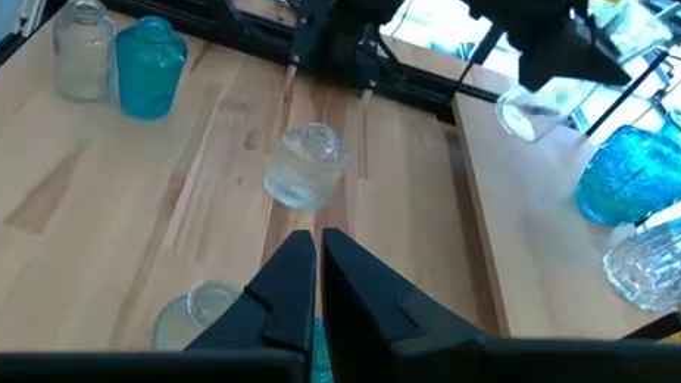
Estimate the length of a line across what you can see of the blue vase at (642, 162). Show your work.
Physical span ≈ 8.9 cm
Edge pixels: (625, 127), (665, 208)
Span in pixels = √((665 − 625)² + (208 − 127)²) = 90 px
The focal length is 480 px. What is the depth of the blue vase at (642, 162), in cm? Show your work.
Depth = focal length × physical span / span in pixels = 480 × 8.9 / 90 = 47.5 cm
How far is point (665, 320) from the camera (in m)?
0.261
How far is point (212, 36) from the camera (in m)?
0.642
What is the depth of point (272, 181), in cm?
48.0
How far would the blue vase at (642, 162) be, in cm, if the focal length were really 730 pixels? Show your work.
Depth = focal length × physical span / span in pixels = 730 × 8.9 / 90 = 72.2 cm
